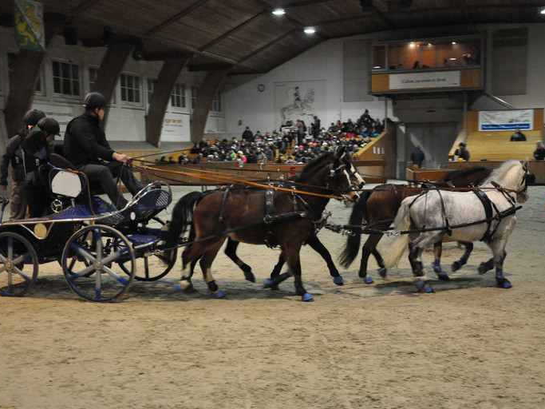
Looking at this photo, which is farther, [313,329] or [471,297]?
[471,297]

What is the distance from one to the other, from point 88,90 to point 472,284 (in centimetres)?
2022

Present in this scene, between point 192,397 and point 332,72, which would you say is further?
point 332,72

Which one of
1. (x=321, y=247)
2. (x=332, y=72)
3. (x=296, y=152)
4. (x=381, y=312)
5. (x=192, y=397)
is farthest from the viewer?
(x=332, y=72)

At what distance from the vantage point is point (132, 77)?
25.9m

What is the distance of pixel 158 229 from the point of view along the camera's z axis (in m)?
6.44

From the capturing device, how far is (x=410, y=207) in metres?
6.65

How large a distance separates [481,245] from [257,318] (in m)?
6.22

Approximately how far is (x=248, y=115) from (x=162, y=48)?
9.96 meters

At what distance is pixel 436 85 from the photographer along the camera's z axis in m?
27.1

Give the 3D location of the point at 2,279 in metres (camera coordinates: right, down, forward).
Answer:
(-3.56, 0.99, 7.13)

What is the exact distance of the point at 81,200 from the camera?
243 inches

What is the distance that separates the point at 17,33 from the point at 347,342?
51.2 ft

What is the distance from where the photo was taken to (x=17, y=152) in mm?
6469

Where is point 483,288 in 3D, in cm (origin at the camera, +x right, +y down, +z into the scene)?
(254, 101, 651)

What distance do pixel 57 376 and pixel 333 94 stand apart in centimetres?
2949

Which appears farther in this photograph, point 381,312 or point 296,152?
point 296,152

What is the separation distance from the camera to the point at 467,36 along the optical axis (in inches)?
1056

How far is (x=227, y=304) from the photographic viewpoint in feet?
19.1

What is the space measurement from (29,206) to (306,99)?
27.3 meters

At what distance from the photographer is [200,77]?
102 ft

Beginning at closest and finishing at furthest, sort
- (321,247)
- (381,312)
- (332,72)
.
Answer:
(381,312) < (321,247) < (332,72)

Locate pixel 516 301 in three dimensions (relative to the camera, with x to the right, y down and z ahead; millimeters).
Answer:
(2632, 1045, 5834)
